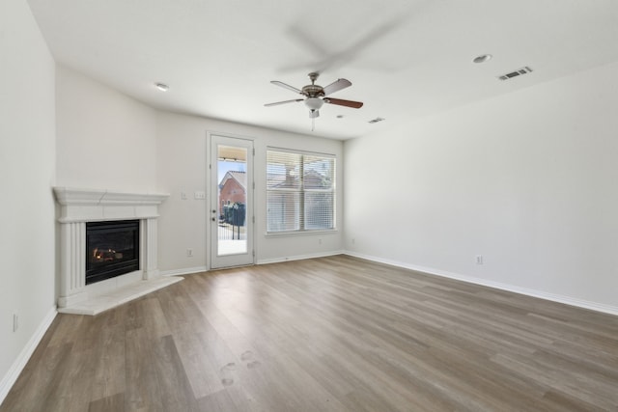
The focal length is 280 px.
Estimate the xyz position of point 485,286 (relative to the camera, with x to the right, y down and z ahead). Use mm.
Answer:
(2581, 1174, 4055)

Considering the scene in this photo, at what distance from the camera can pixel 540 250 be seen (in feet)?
11.8

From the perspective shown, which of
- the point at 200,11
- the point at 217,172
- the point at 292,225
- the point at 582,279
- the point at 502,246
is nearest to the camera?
the point at 200,11

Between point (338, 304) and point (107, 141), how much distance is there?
12.0 ft

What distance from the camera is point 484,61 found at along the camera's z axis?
3.00m

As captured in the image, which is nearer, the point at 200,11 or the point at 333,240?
the point at 200,11

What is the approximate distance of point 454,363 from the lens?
2.05 m

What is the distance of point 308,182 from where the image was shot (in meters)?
6.27

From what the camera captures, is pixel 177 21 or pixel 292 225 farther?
pixel 292 225

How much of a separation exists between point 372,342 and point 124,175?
3.85 meters

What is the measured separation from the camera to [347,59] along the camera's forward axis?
9.73ft

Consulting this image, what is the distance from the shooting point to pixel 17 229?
6.53ft

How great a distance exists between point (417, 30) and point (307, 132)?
3.63 metres

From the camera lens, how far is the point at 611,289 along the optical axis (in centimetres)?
305

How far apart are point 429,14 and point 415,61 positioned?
0.74m

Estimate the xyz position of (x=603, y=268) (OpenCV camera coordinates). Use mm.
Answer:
(3311, 704, 3107)

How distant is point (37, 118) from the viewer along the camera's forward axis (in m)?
2.47

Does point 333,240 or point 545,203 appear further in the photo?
point 333,240

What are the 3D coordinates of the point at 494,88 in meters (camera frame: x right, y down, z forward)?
(2.48, -1.57, 3.70)

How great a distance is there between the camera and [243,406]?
5.23ft

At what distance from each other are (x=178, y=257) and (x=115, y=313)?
167cm

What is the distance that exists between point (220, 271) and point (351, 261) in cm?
257

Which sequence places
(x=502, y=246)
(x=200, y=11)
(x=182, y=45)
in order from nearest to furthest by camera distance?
(x=200, y=11) → (x=182, y=45) → (x=502, y=246)
